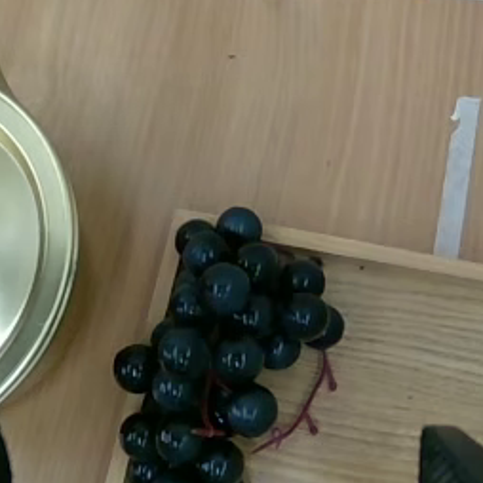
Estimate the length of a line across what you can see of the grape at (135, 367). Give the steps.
True span: about 2.0 cm
Edge pixels: (135, 345), (135, 392)
Span in pixels = 392 - 345 = 47 px
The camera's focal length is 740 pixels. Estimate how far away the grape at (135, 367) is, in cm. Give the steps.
Depth = focal length * true span / span in pixels = 740 * 2.0 / 47 = 31.5 cm
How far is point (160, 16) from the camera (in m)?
0.413
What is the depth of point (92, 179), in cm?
39.2
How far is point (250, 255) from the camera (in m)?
0.315
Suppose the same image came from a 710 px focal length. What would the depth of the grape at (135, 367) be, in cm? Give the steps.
Depth = focal length * true span / span in pixels = 710 * 2.0 / 47 = 30.2 cm
